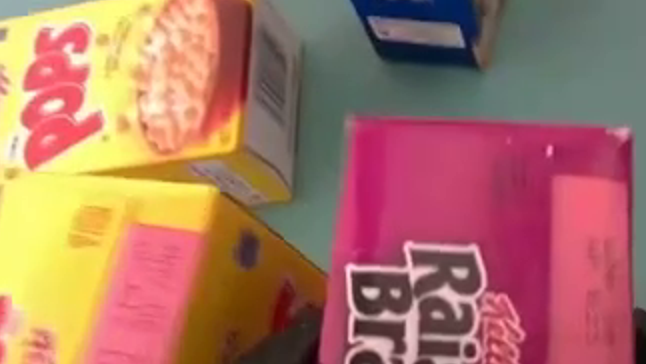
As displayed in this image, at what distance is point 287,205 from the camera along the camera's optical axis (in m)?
0.244

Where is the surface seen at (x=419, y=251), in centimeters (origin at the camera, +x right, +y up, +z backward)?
(1.3, -0.9, -8.7)

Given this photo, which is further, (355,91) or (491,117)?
(355,91)

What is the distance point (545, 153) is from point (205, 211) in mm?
54

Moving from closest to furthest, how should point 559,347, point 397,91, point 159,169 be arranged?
point 559,347 → point 159,169 → point 397,91

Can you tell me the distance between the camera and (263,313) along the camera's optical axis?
120 millimetres

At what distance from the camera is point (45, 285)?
0.109 metres

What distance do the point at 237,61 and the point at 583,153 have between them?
0.150 metres

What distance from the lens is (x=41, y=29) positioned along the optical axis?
0.852 ft

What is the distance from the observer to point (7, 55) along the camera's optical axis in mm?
261

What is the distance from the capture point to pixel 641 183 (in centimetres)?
19.8

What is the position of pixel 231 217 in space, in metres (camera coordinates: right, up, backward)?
(-0.015, -0.006, -0.111)

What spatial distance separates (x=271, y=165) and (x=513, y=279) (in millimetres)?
147

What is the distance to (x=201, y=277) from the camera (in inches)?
4.06

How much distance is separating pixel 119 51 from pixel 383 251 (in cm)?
18.0

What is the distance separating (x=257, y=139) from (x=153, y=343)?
0.396ft

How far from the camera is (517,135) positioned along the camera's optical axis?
9.0cm

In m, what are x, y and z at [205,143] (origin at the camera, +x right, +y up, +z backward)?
(-0.036, 0.012, -0.211)

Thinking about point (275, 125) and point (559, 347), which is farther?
point (275, 125)

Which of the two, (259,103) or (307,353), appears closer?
(307,353)

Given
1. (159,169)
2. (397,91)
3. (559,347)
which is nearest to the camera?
(559,347)

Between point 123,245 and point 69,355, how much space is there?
0.018 meters

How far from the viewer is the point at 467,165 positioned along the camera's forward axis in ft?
0.294
